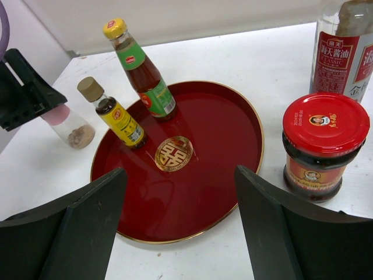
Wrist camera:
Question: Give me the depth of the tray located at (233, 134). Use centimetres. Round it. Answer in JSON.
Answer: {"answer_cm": 38}

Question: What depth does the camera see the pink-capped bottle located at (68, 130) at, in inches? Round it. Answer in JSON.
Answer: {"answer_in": 18}

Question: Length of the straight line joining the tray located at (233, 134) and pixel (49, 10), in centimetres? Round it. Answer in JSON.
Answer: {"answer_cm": 69}

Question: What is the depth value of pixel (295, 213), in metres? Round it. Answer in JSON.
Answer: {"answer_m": 0.07}

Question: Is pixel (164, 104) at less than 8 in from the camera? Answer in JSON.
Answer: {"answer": false}

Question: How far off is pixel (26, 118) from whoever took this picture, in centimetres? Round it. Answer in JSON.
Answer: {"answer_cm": 35}

